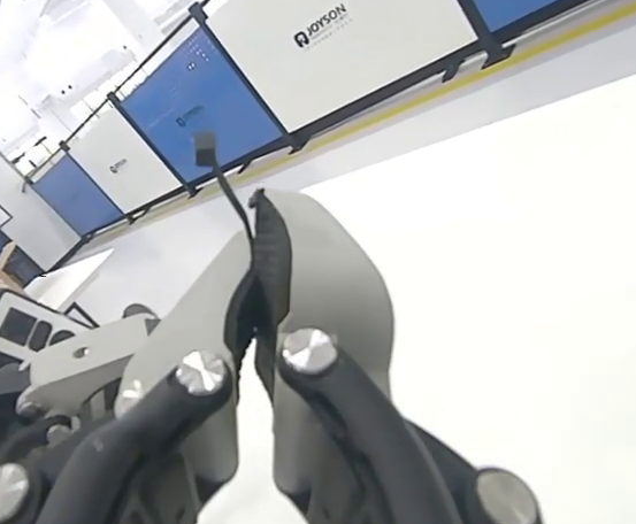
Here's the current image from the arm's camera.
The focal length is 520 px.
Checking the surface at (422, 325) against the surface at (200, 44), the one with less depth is the surface at (422, 325).
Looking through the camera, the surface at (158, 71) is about 3.3 metres away.
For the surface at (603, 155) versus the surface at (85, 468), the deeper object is the surface at (603, 155).
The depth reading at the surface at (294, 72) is 2.9 metres.
